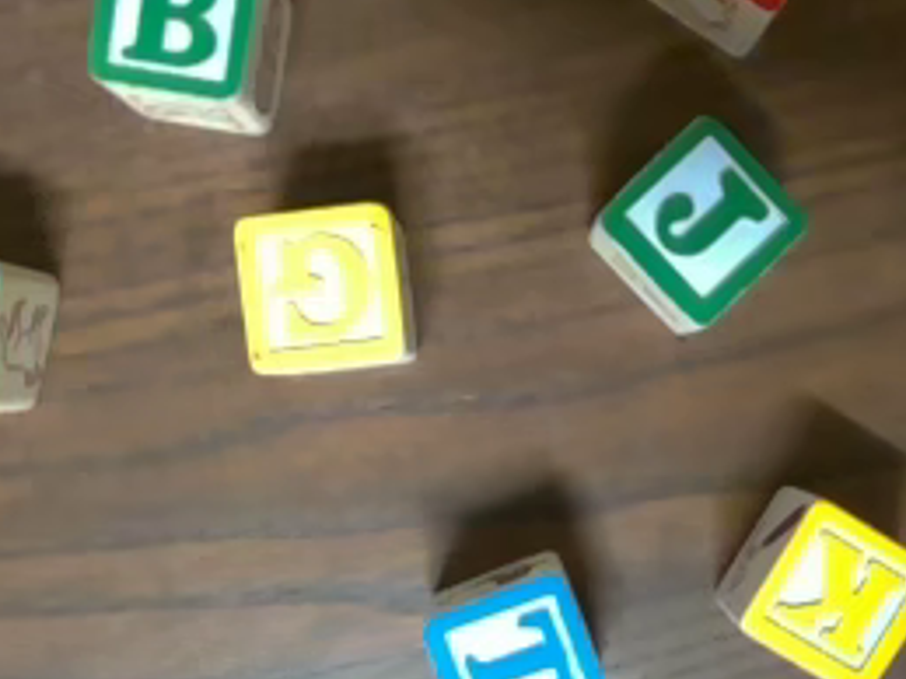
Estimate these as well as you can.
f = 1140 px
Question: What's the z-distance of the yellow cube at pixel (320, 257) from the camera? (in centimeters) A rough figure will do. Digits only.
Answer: 22

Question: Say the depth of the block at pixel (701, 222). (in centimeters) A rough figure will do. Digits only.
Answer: 22

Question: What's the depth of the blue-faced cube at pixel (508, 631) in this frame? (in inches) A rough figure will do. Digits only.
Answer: 9

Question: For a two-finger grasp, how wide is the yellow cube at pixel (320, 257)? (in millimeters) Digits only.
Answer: 32

